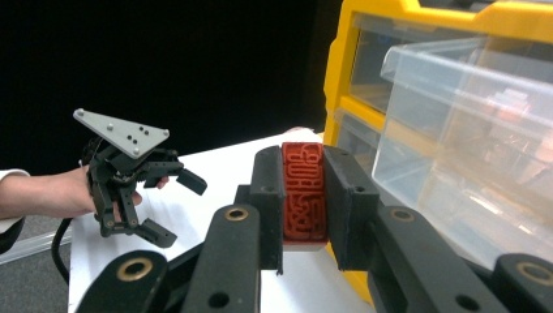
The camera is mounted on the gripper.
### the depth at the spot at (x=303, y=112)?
1582mm.

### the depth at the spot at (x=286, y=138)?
659mm.

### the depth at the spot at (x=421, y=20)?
202mm.

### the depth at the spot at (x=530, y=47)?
160mm.

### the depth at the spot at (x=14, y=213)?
332mm.

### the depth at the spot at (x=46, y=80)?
961mm.

